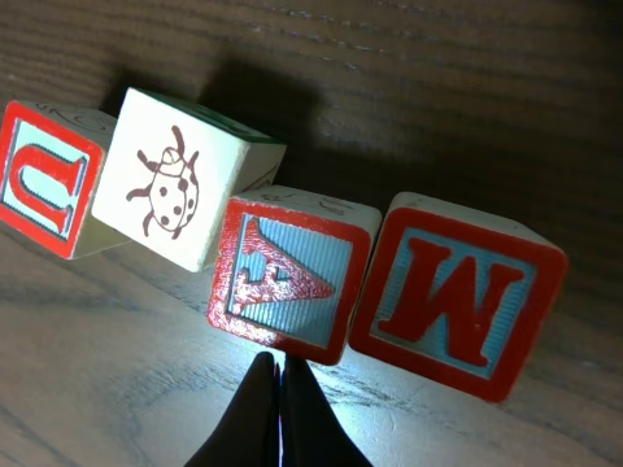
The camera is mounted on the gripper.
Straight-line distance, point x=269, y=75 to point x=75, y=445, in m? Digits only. 0.145
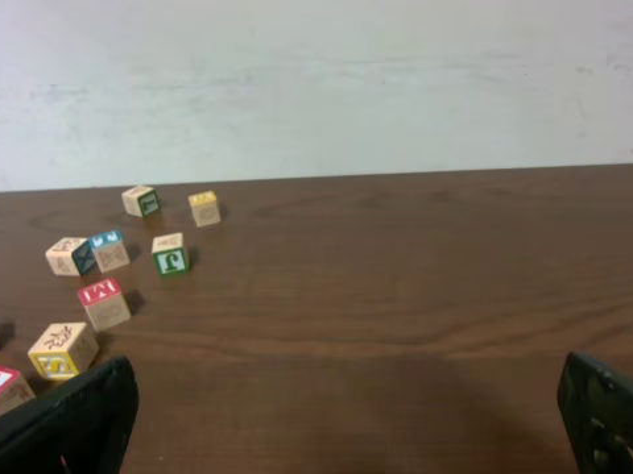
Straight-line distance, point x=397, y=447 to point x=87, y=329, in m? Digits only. 0.247
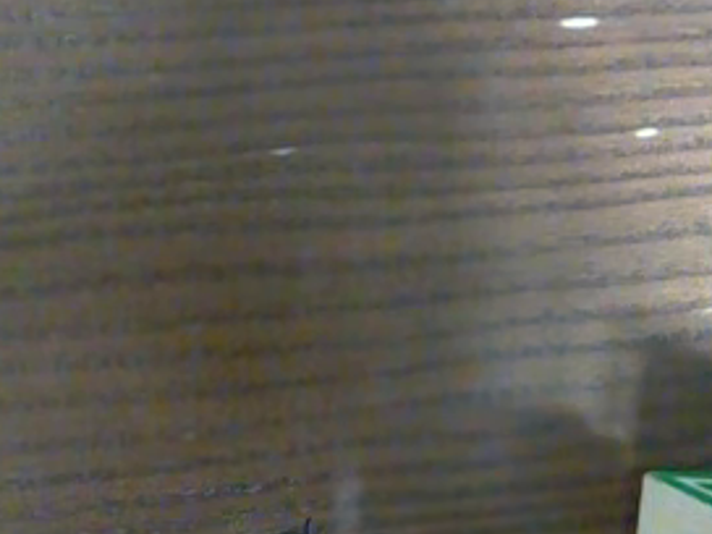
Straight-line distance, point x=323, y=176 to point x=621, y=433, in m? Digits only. 0.055
